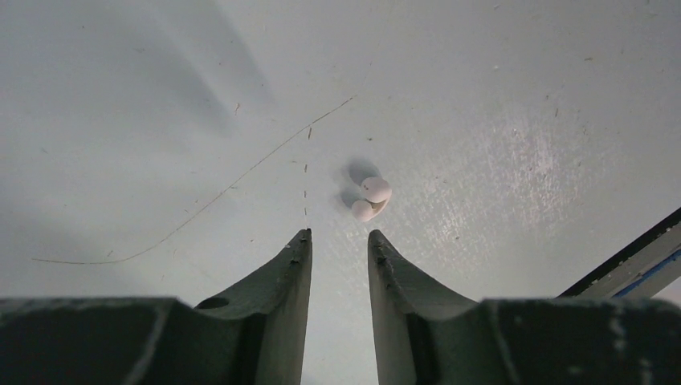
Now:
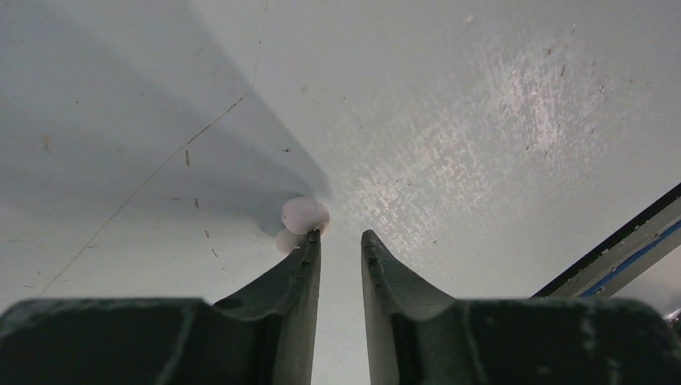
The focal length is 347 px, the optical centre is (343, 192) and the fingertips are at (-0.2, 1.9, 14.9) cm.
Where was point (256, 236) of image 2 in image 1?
[337, 203]
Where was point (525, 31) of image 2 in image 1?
[531, 81]
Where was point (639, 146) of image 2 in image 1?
[617, 184]
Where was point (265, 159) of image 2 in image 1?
[356, 143]
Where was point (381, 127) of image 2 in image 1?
[432, 134]
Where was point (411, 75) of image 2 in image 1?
[455, 99]
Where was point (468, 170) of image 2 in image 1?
[487, 179]
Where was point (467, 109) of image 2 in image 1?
[490, 130]
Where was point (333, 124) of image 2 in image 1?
[402, 126]
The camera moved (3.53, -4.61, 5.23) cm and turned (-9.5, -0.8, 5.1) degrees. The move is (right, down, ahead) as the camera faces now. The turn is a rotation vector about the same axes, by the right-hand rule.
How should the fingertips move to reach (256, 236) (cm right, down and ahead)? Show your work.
Same point in image 1: (337, 203)
Lens distortion: small
Corrected for the turn = (337, 203) rotated by (9.5, 0.8, -5.1) degrees = (340, 146)
Parallax in y = 146 - 236 = -90 px
Pixels from centre = 146 - 192 = -46 px
Depth = (focal length * move down - pixels from centre * move ahead) / parallax = (347 * (-4.61) - (-46) * 5.23) / (-90) = (-1599.67 - (-240.58)) / (-90) = -1359.09 / (-90) = 15.1 cm
Right of the camera = (x - centre x) * depth / focal length = (256 - 343) * 15.1 / 347 = -3.8 cm
Down from the camera = (y - centre y) * depth / focal length = (236 - 192) * 15.1 / 347 = 1.9 cm
Offset = (right, down, depth) - fingertips = (-3.8, 1.9, 15.1) - (-0.2, 1.9, 14.9) = (-3.6, 0.0, 0.2) cm
Would the fingertips close on that exact spot? maybe
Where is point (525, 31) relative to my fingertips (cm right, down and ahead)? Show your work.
Same point in image 1: (531, 81)
Lens distortion: small
Corrected for the turn = (531, 81) rotated by (9.5, 0.8, -5.1) degrees = (538, -6)
Parallax in y = -6 - 31 = -37 px
Pixels from centre = -6 - 192 = -198 px
Depth = (focal length * move down - pixels from centre * move ahead) / parallax = (347 * (-4.61) - (-198) * 5.23) / (-37) = (-1599.67 - (-1035.54)) / (-37) = -564.13 / (-37) = 15.2 cm
Right of the camera = (x - centre x) * depth / focal length = (525 - 343) * 15.2 / 347 = 8.0 cm
Down from the camera = (y - centre y) * depth / focal length = (31 - 192) * 15.2 / 347 = -7.1 cm
Offset = (right, down, depth) - fingertips = (8.0, -7.1, 15.2) - (-0.2, 1.9, 14.9) = (8.2, -9.0, 0.3) cm
Would the fingertips close on that exact spot? no
